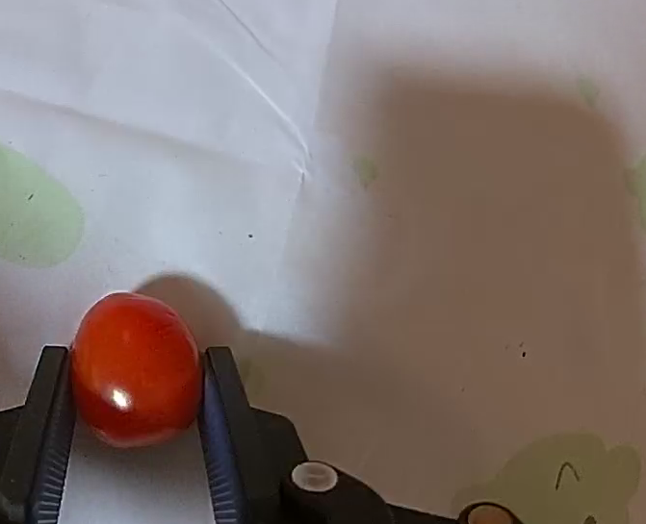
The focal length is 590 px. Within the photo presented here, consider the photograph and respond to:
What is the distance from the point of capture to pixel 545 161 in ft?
0.578

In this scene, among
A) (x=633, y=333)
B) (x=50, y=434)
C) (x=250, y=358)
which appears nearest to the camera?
(x=50, y=434)

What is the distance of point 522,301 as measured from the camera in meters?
0.158

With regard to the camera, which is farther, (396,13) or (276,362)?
(396,13)

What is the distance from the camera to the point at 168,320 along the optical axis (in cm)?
11.3

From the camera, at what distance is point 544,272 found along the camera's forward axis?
16.3 centimetres

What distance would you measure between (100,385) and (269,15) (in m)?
0.116

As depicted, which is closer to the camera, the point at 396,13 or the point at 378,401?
the point at 378,401

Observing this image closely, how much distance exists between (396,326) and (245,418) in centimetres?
5.6

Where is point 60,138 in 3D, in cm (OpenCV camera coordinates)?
(-6.4, -3.1, 13.4)

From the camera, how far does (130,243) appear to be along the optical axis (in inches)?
5.17

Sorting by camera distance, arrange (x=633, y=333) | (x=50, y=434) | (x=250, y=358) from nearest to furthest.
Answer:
(x=50, y=434), (x=250, y=358), (x=633, y=333)

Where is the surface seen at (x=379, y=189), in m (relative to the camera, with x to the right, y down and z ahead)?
(0.015, -0.018, 0.155)

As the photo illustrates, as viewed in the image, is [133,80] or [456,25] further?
[456,25]

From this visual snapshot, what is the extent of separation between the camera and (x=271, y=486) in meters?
0.085

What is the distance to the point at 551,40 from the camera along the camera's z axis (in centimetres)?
19.6

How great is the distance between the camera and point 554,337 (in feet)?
0.517

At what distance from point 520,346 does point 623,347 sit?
0.042 m

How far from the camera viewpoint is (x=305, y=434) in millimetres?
130

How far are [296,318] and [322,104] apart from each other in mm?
59

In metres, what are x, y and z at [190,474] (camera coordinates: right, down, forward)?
(-0.026, 0.046, 0.120)

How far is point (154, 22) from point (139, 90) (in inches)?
0.95

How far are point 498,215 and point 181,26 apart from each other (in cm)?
10.4
